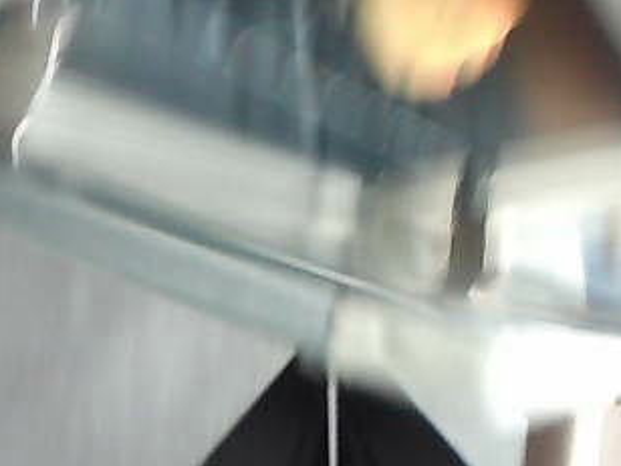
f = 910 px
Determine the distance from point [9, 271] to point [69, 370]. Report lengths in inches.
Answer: 1.5
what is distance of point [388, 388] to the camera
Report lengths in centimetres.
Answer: 10.3
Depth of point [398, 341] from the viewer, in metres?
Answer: 0.102
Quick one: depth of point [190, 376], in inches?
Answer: 13.8
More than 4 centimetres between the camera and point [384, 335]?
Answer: yes
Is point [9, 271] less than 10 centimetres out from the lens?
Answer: no
